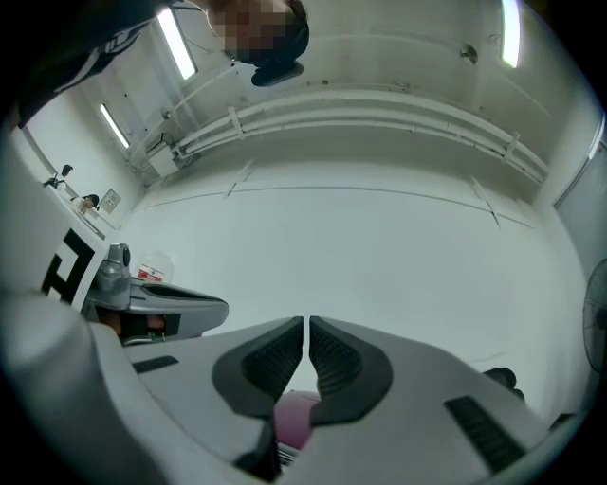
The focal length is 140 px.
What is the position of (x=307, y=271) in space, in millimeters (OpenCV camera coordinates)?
(6, 129, 738)

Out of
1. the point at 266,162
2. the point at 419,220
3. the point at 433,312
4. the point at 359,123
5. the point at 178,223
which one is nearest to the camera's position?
the point at 433,312

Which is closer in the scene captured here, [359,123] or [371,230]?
[371,230]

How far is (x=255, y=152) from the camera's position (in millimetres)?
1776

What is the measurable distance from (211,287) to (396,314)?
103.3 centimetres

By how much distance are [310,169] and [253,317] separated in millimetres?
1331

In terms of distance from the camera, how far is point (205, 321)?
106mm

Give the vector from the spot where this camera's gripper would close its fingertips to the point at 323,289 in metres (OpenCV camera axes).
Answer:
(0.091, 0.155, 0.569)

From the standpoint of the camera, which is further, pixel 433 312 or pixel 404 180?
pixel 404 180

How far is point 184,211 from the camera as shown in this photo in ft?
4.444

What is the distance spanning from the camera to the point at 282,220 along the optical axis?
0.960 m

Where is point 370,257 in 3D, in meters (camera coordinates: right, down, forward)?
(0.336, 0.055, 0.715)

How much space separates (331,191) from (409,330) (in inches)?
38.66

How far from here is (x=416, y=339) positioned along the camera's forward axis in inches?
18.46

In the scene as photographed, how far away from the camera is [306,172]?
127.8cm

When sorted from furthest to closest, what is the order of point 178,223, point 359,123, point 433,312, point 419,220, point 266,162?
1. point 266,162
2. point 178,223
3. point 359,123
4. point 419,220
5. point 433,312

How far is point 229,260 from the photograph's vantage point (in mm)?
869

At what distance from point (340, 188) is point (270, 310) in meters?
0.959

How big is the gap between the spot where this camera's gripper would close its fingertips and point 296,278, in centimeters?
63.6

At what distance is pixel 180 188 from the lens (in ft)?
6.006

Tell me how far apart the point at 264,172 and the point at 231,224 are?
0.757 metres

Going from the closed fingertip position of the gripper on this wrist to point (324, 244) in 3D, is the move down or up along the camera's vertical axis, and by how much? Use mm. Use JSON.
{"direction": "up", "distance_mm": 63}

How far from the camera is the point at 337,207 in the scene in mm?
931

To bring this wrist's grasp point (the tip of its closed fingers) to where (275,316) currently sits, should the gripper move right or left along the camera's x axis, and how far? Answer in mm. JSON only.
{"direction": "left", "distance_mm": 144}

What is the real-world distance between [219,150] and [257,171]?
5.649 ft

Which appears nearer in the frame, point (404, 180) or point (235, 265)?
point (235, 265)

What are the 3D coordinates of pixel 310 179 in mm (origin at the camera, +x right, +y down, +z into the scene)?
(36, -599, 1200)
